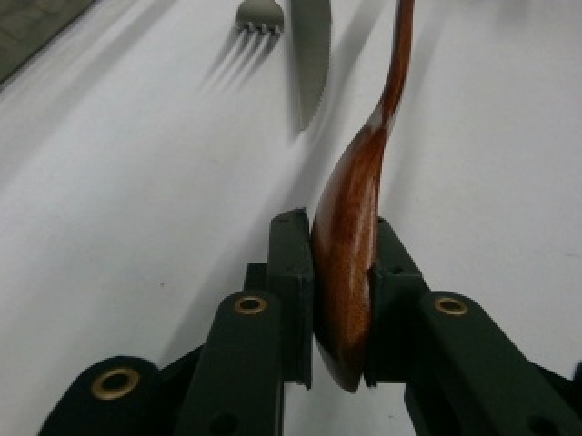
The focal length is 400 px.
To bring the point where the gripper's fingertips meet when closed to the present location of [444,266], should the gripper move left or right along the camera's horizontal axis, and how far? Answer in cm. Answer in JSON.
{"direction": "right", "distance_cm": 4.6}

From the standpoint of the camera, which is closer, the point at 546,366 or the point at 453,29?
the point at 546,366

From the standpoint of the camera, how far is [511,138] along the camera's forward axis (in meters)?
0.176

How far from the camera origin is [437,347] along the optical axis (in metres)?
0.062

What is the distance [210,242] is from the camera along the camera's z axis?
137 mm

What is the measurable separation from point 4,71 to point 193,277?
0.113m

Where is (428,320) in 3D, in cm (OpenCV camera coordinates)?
(2.3, 1.7, 6.6)

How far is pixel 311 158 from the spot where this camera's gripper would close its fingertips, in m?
0.055

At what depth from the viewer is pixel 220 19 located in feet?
0.626

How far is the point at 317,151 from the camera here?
0.160 meters

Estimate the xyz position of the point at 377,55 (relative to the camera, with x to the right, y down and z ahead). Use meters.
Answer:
(0.042, -0.079, 0.191)

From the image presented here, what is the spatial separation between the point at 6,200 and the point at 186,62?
91mm

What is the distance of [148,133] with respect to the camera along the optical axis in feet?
0.510

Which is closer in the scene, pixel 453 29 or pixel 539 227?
pixel 539 227

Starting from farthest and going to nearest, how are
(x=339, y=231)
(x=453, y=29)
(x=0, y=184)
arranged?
(x=453, y=29) > (x=0, y=184) > (x=339, y=231)

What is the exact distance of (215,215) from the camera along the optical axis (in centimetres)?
14.2

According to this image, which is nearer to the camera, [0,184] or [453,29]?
[0,184]

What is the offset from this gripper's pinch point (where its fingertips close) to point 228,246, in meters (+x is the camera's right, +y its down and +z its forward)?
(-0.031, 0.002, 0.024)

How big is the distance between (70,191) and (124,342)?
0.059 m

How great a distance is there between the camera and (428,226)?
5.91 inches

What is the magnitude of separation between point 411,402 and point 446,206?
98 millimetres

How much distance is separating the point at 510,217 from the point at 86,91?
17.9 cm

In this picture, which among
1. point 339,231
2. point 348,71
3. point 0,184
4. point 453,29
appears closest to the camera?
point 339,231

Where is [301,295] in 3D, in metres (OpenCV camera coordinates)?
(0.002, 0.015, 0.076)

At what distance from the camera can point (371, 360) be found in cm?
7.6

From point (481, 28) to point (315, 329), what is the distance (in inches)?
8.02

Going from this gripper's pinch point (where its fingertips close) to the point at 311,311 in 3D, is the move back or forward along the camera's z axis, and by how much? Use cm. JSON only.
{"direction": "back", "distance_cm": 3.6}
